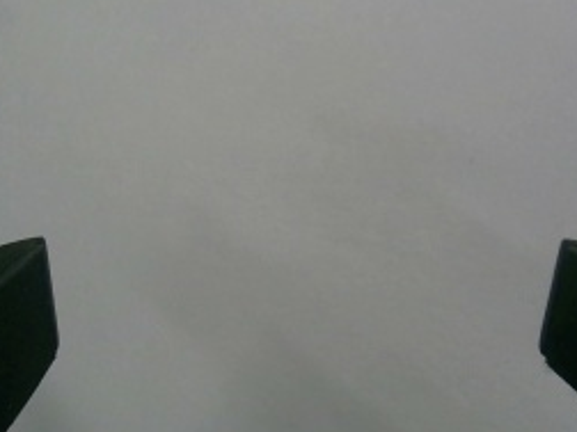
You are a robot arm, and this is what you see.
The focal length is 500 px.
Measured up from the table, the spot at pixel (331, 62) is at 0 cm.
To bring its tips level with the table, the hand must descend 7 cm.
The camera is 17 cm above the table.
